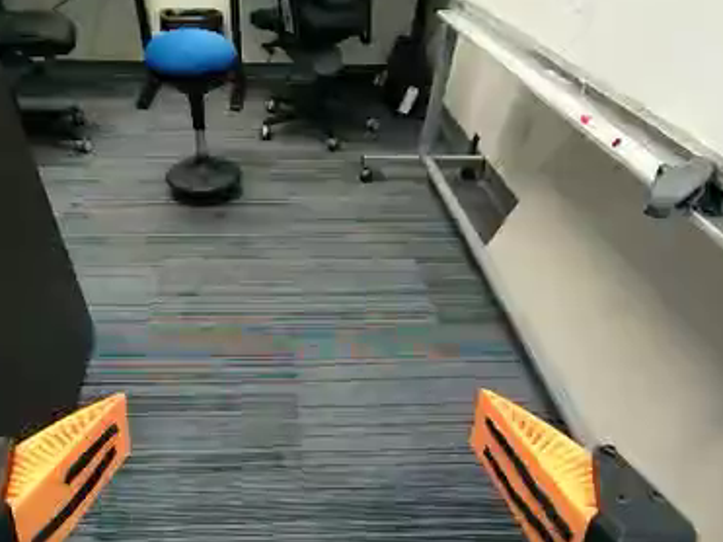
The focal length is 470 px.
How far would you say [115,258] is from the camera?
152.9 cm

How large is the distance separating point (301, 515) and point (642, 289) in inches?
35.10

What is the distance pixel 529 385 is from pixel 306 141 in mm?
1666

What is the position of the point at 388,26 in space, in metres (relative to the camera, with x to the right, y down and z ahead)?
(0.149, -1.528, 3.055)

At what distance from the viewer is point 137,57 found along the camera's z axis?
9.699 ft

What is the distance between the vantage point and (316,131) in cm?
255.7

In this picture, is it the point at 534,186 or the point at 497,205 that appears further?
the point at 497,205

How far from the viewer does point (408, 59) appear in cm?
288.2

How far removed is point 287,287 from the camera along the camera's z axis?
1526 millimetres

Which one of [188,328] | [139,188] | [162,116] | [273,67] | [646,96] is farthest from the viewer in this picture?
[273,67]

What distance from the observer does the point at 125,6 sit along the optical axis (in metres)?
2.759

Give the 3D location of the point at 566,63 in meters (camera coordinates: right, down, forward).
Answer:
(0.443, -0.458, 1.135)

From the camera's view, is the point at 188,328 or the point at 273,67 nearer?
the point at 188,328

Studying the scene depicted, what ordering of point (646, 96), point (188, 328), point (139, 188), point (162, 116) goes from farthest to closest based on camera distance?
1. point (162, 116)
2. point (139, 188)
3. point (188, 328)
4. point (646, 96)

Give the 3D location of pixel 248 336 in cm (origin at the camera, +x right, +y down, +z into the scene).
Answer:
(-33.8, 19.3, 133.1)

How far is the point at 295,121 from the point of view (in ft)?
8.670

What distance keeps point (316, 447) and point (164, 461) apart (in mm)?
358

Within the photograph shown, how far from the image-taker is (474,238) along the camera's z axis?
1.665 metres

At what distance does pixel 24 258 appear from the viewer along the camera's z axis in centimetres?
81.5

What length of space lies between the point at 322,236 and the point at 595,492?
1668 mm

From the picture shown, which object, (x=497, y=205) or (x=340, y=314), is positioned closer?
(x=340, y=314)

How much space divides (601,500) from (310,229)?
1715 mm

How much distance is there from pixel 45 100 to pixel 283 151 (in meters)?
1.558
